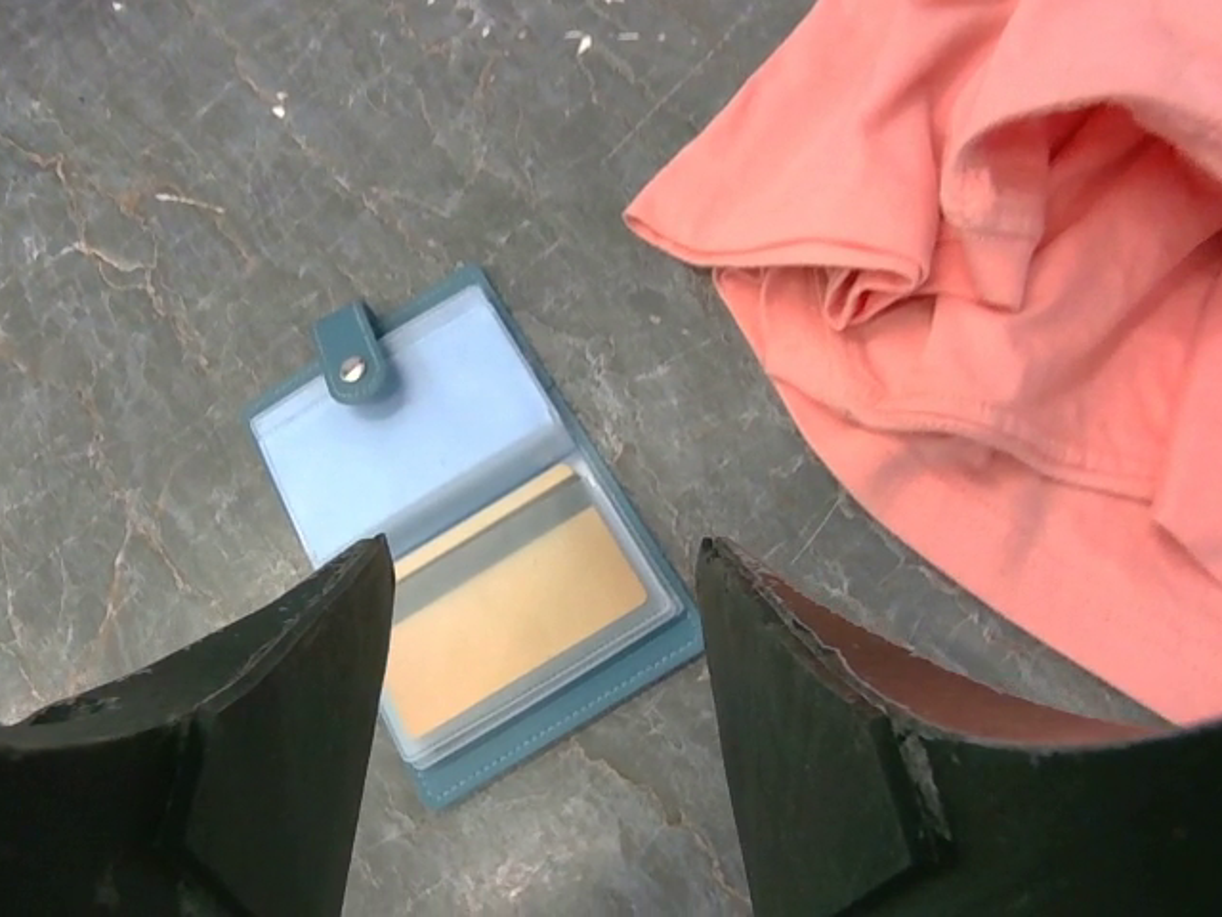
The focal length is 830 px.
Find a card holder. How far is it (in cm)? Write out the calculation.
Position in the image: (422, 440)
Endpoints: (331, 316), (574, 727)
Apparent size = sqrt((574 - 331)^2 + (727 - 316)^2) = 477 px
Physical size ≈ 16.1 cm
Distance from the camera = focal length * physical size / apparent size = 830 * 16.1 / 477 = 28.0 cm
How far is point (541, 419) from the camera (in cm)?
27.4
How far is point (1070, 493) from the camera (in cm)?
24.7
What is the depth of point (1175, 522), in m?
0.232
